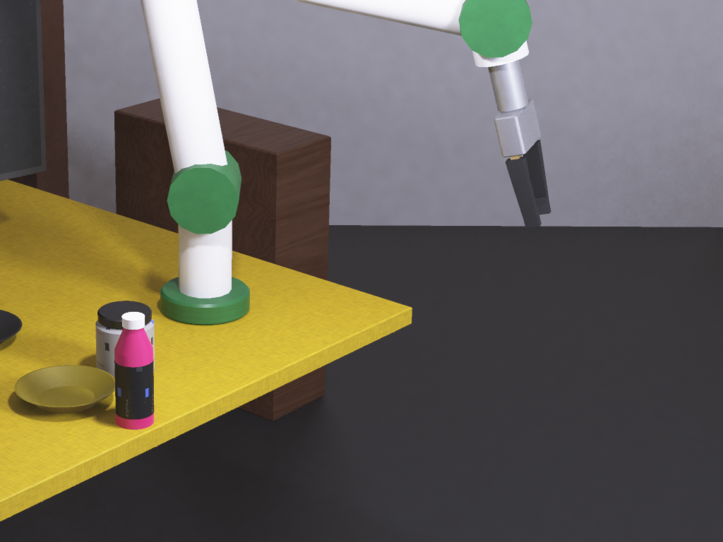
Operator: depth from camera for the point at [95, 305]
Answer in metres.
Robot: Somewhere near 2.76 m.
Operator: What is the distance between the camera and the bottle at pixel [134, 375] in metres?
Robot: Estimated at 2.33 m.
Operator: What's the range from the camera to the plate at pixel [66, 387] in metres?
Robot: It's about 2.47 m away.
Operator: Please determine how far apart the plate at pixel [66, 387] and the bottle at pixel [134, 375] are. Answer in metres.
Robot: That's roughly 0.18 m.
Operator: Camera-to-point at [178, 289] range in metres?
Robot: The point at [178, 289] sits about 2.74 m away.
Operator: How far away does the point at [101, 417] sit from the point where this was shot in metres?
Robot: Roughly 2.39 m.
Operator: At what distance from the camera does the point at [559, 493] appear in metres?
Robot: Close to 3.89 m.
